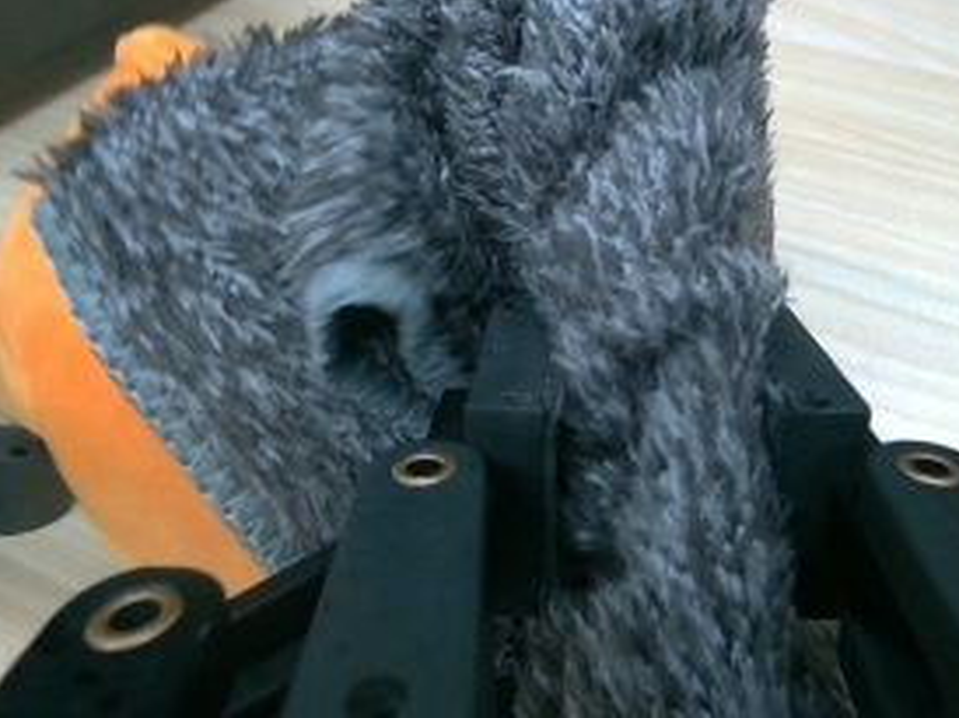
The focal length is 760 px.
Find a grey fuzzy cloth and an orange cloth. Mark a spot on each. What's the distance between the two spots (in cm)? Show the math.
Grey fuzzy cloth: at (484, 141), depth ≈ 9.1 cm
Orange cloth: at (54, 390), depth ≈ 12.7 cm
Gap in the image plane ≈ 8.4 cm
Depth gap = 12.7 - 9.1 = 3.6 cm
Distance = √(gap in the image plane² + depth gap²) = √(8.4² + 3.6²) = 9.1 cm
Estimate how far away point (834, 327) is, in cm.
23.4
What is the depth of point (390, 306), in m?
0.089
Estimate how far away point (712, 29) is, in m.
0.088
